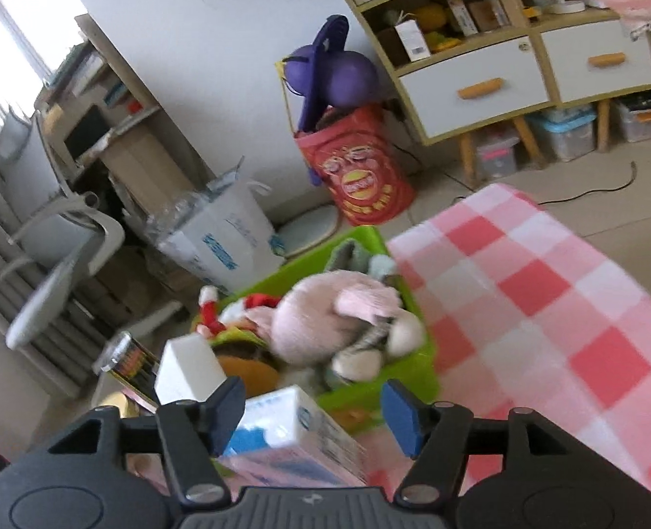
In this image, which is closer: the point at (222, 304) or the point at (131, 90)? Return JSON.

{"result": "point at (222, 304)"}

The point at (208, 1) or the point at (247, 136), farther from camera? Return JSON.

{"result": "point at (247, 136)"}

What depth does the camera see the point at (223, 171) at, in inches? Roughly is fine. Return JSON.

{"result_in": 53}

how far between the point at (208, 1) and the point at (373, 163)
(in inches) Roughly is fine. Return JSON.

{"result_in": 30}

